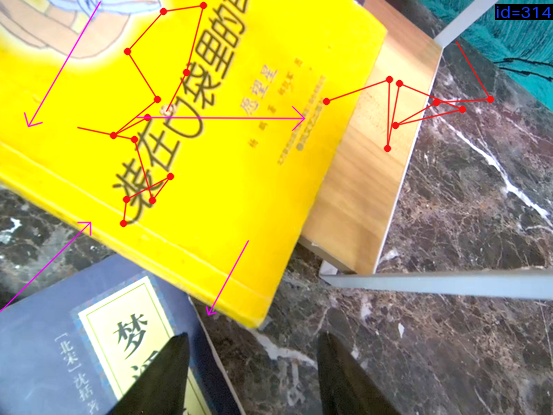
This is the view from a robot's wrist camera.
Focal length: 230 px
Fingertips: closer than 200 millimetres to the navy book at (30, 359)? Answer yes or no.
Yes

